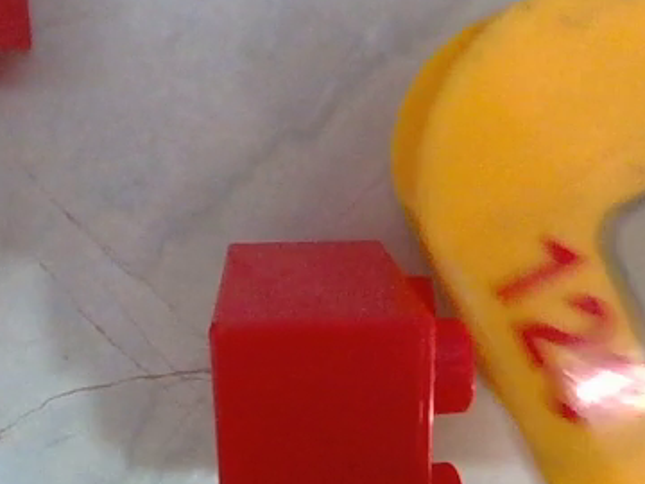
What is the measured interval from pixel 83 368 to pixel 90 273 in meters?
0.015

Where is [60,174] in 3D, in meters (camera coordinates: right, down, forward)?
(-0.036, -0.009, 0.097)

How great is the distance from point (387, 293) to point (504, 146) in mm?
19

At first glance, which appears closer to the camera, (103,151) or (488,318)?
(488,318)

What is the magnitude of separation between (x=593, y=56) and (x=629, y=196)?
1.4cm

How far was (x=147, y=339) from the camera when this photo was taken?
0.102 m

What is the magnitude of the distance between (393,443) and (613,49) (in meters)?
0.044

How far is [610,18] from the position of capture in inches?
2.73

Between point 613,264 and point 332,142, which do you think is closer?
point 613,264

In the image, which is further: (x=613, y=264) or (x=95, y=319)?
(x=95, y=319)

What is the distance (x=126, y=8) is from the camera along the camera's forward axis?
0.092 metres

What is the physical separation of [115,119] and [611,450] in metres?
0.073

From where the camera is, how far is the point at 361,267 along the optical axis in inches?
3.07

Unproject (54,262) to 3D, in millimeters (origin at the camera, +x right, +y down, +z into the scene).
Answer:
(-38, 3, 100)

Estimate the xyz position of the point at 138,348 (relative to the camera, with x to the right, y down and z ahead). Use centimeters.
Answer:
(-2.7, 1.6, 10.2)

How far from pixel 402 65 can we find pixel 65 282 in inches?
2.18

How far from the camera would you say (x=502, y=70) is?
0.071 metres

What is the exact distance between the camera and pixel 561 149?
0.070 m

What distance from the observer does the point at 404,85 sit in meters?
0.094

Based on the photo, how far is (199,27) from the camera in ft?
0.305

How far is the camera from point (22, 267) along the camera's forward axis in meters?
0.100
